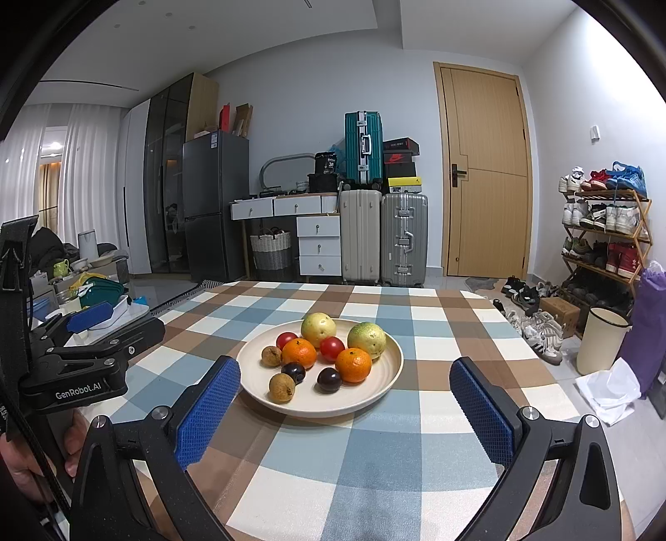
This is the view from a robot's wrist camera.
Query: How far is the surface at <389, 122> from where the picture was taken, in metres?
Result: 2.183 metres
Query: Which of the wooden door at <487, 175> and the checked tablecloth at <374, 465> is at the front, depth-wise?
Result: the checked tablecloth
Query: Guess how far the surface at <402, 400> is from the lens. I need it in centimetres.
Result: 24.1 centimetres
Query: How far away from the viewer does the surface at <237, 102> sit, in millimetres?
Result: 2256 millimetres
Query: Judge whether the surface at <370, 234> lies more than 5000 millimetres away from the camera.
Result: no
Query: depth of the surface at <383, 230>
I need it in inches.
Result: 77.8 inches
